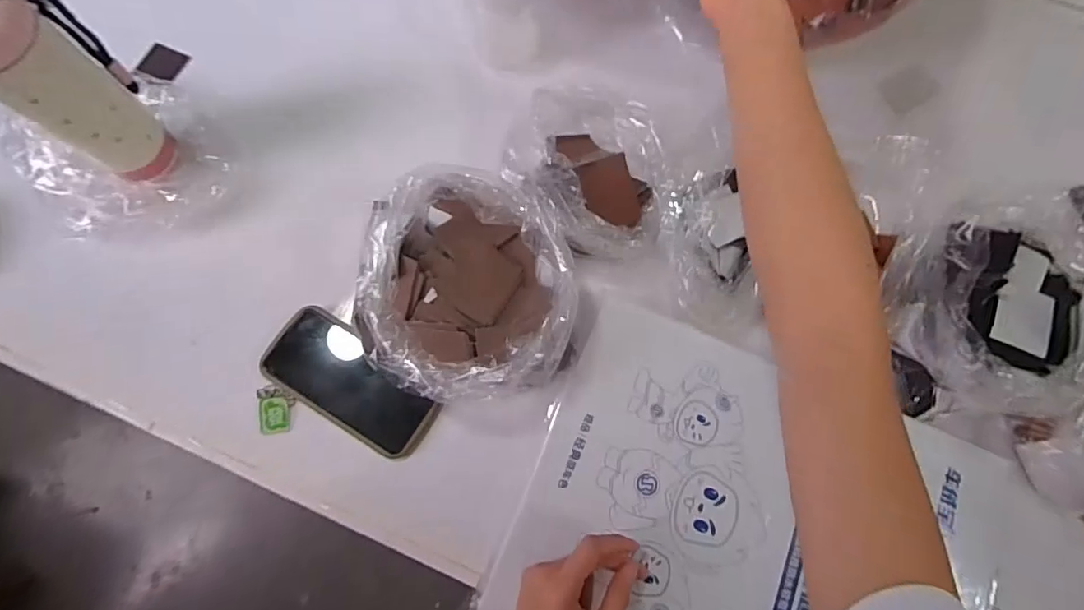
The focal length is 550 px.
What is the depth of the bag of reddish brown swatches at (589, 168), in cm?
55.3
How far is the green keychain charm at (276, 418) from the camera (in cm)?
52.1
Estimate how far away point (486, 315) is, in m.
0.445
